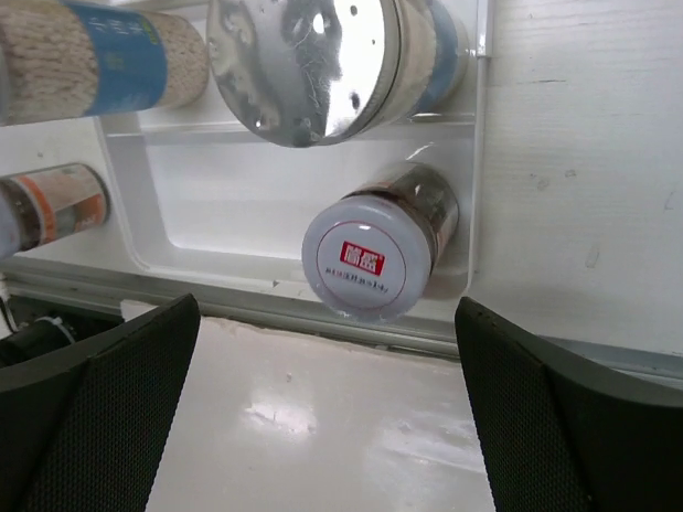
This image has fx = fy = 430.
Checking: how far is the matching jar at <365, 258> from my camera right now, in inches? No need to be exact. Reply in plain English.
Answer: Depth: 8 inches.
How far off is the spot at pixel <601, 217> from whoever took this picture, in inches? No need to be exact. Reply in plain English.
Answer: Roughly 10 inches from the viewpoint.
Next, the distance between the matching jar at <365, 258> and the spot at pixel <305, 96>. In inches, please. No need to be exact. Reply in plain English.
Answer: Around 4 inches, point to point.
